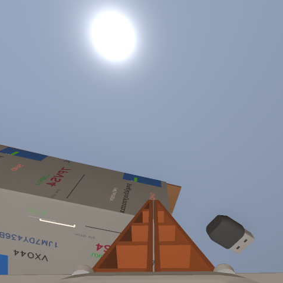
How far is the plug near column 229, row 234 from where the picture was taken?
13.8 centimeters.
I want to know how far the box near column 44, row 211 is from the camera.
9.8 centimeters.
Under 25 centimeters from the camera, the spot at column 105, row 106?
Yes.
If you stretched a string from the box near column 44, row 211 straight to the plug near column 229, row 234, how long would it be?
13.1 centimeters.
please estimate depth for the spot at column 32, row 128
13.4 centimeters.
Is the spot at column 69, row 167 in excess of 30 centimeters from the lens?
No.
